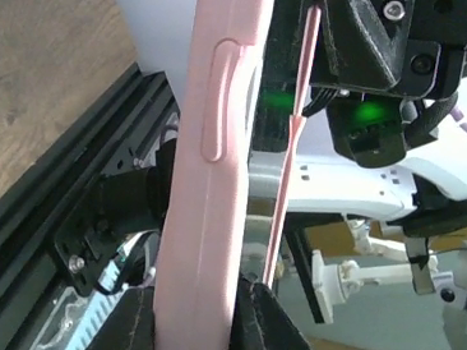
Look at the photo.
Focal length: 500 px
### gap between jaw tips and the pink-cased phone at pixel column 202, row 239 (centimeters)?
2.3 centimeters

